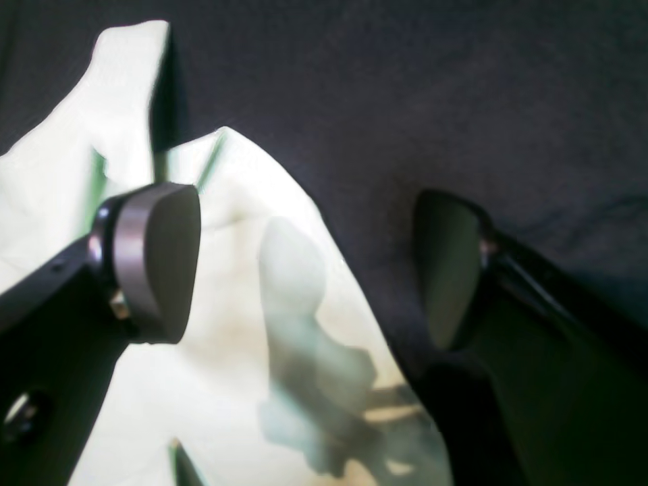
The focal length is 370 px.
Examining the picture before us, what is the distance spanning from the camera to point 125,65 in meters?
0.180

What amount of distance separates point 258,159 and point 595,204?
0.391 ft

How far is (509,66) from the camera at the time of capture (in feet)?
0.403

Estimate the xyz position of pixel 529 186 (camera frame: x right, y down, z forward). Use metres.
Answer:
(0.065, -0.018, 0.121)

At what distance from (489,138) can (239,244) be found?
4.11 inches

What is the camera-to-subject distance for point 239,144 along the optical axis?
161mm

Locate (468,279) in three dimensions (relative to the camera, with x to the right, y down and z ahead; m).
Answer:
(0.030, 0.008, 0.079)

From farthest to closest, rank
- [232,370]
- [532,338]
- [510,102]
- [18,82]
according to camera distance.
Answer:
[18,82]
[232,370]
[510,102]
[532,338]

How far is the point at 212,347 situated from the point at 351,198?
9.1 cm

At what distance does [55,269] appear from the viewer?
6.7 cm

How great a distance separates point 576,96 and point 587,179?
2.6 cm

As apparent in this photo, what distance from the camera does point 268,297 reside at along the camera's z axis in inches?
6.12

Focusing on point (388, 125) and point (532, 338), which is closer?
point (532, 338)

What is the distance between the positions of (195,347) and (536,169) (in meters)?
0.153

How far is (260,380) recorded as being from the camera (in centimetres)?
15.7

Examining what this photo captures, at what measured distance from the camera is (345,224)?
0.471ft

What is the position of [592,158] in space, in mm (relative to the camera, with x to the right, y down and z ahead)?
(80, -25, 115)

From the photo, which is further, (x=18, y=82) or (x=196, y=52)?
(x=18, y=82)

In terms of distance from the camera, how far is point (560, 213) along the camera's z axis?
11.8cm

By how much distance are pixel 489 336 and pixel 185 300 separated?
7.0cm

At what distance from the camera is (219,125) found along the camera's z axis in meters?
0.165

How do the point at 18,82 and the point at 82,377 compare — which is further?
the point at 18,82

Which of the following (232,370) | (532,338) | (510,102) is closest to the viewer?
(532,338)
